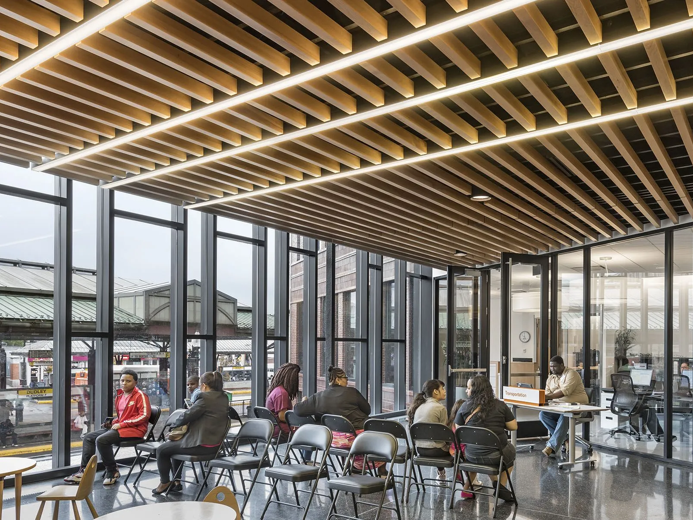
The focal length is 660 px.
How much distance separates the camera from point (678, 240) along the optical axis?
8211mm

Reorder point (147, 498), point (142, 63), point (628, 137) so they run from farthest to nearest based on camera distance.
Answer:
point (147, 498) → point (628, 137) → point (142, 63)

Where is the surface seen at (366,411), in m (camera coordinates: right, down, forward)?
(0.22, 1.65, 7.26)

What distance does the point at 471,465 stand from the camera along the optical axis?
239 inches

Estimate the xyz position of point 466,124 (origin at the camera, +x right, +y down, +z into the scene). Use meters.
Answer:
(0.82, -0.92, 4.47)

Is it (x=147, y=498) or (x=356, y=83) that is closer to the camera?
(x=356, y=83)

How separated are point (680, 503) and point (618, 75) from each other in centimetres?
456

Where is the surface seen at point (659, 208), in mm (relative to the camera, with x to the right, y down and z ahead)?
(3793, -629, 7746)

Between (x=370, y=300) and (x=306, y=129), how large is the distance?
8420 mm

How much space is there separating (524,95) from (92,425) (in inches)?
247

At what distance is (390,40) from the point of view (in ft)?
10.3

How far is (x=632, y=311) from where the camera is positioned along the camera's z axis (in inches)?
348

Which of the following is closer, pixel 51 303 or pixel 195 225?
pixel 51 303

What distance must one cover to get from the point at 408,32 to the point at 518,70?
0.68 m

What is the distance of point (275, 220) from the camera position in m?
7.77

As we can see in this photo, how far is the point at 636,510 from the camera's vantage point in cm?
586

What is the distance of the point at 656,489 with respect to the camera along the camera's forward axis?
263 inches

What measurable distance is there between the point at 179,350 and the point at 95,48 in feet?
19.7

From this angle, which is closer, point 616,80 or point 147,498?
point 616,80

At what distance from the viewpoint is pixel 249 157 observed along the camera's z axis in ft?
17.4

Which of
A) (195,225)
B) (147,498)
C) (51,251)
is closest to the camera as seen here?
(147,498)

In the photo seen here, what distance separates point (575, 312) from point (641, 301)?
1330 millimetres

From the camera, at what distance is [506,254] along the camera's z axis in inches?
418
